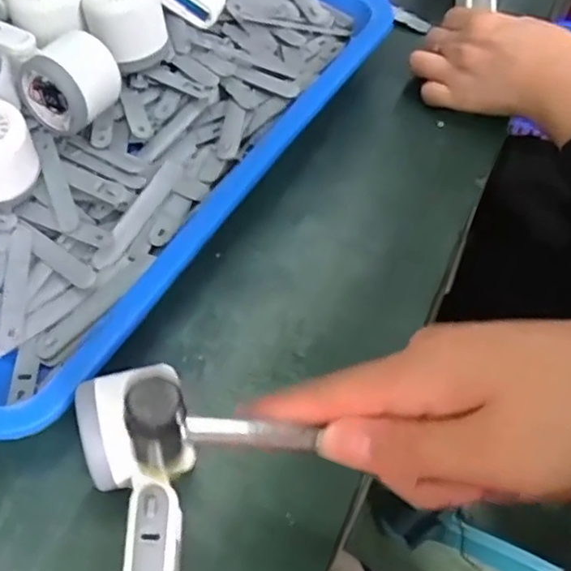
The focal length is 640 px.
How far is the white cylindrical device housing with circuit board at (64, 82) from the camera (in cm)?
46.8
